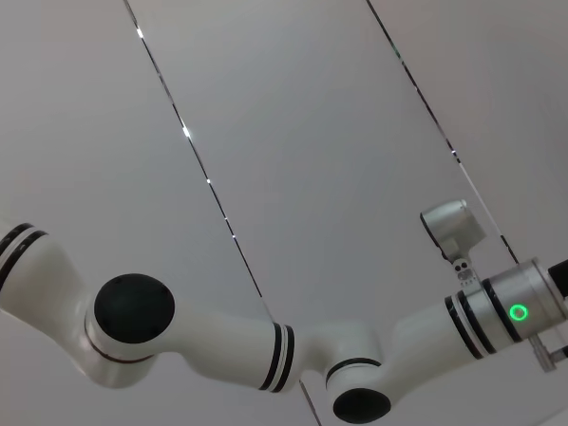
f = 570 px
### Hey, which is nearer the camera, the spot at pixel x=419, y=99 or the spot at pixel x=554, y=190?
The spot at pixel x=554, y=190

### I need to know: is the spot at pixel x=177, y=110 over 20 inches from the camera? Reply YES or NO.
YES

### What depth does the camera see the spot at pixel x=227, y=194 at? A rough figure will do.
Approximately 37 inches

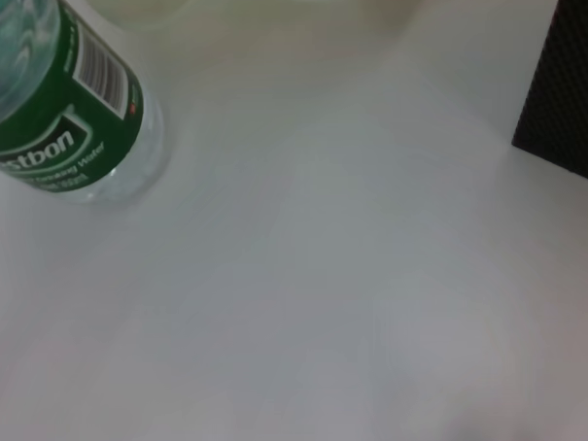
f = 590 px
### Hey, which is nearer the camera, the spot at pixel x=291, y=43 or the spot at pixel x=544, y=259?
The spot at pixel x=544, y=259

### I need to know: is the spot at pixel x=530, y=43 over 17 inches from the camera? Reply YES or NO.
NO

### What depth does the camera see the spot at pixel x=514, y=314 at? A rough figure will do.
Approximately 8 inches

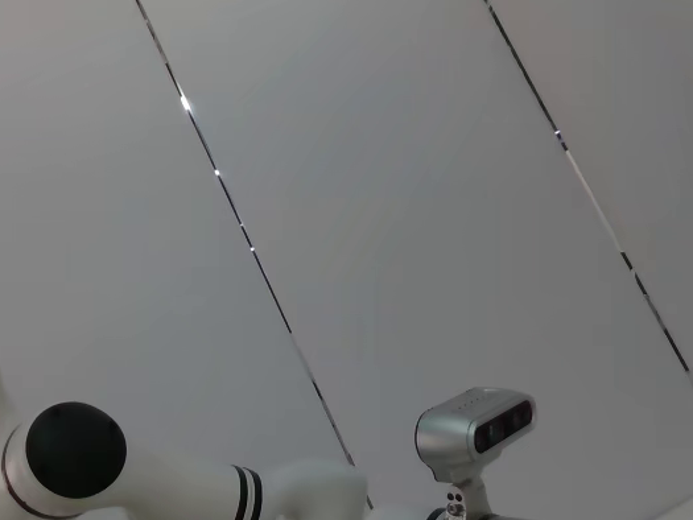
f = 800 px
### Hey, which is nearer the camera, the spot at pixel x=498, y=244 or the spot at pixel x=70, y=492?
The spot at pixel x=70, y=492

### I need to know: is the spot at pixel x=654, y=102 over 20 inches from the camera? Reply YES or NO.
YES

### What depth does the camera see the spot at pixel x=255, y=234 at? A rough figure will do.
Approximately 37 inches

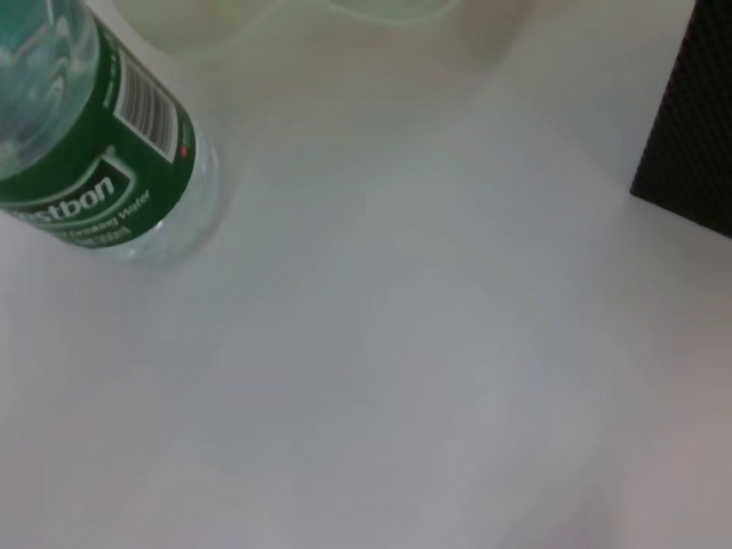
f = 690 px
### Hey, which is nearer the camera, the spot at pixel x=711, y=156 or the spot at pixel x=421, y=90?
The spot at pixel x=711, y=156

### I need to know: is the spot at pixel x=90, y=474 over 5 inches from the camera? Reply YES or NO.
YES

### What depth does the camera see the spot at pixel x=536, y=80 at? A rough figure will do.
Approximately 9 inches

